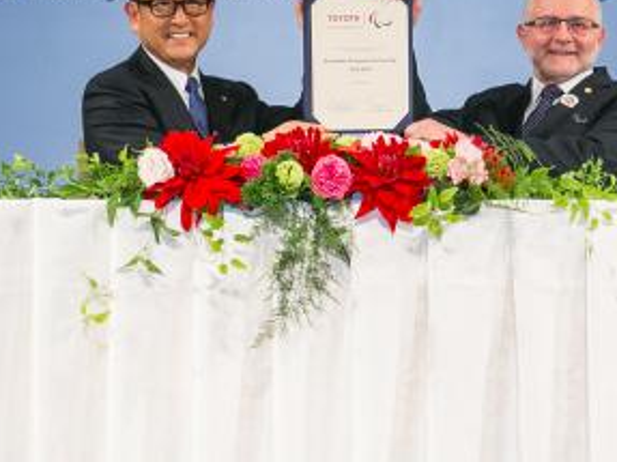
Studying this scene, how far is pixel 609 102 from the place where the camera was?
176 inches

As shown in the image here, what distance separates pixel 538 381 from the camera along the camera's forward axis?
3.34 meters

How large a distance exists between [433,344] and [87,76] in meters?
2.82

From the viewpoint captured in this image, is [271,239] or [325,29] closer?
[271,239]

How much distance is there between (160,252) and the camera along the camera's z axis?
335cm

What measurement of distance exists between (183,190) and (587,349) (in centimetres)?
90

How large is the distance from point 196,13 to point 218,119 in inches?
12.8

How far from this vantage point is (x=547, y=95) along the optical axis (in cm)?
459

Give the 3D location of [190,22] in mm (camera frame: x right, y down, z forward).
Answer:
(-346, -611, 4704)

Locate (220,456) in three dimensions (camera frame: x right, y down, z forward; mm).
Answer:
(-180, 462, 3342)

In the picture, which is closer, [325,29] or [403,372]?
[403,372]

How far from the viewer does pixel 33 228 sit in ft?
11.1

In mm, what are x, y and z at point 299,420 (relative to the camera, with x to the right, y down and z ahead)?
(-17, 389, 3342)

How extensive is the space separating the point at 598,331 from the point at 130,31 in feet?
9.62

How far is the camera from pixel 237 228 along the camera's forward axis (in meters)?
3.35

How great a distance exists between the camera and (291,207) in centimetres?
334

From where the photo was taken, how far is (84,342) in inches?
132

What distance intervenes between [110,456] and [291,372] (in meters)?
0.41

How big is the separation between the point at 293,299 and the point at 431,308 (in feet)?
0.94

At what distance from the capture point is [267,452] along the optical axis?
3359 millimetres
